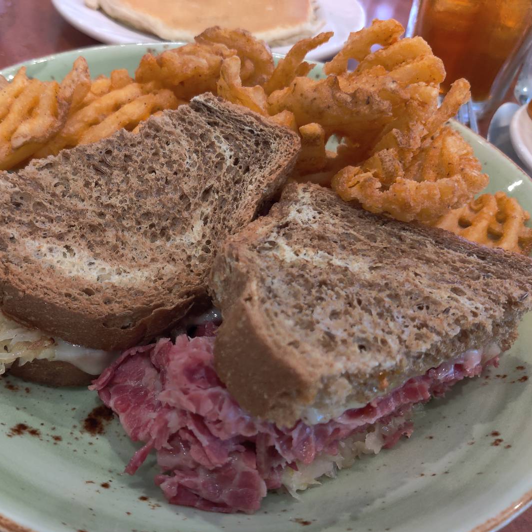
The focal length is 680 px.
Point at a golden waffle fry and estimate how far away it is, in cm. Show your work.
Position in the image: (415, 180)
Edges: (334, 190), (480, 168)
Size in the image = √((480 − 334)² + (190 − 168)²) = 148 px
Physical size ≈ 4.7 cm
Depth = focal length × physical size ÷ size in the image = 680 × 4.7 ÷ 148 = 21.6 cm
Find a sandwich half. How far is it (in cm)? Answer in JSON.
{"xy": [91, 240], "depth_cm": 22.3}
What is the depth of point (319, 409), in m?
0.178
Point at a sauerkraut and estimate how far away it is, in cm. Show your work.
Position in the image: (342, 455)
Edges: (285, 486), (416, 409)
Size in the image = √((416 − 285)² + (486 − 409)²) = 152 px
Physical size ≈ 4.5 cm
Depth = focal length × physical size ÷ size in the image = 680 × 4.5 ÷ 152 = 20.1 cm
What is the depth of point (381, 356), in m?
0.184
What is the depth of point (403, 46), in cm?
23.8
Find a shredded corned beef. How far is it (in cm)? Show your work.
Position in the image: (225, 432)
Edges: (122, 424), (494, 360)
Size in the image = √((494 − 122)² + (424 − 360)²) = 377 px
Physical size ≈ 10.7 cm
Depth = focal length × physical size ÷ size in the image = 680 × 10.7 ÷ 377 = 19.3 cm
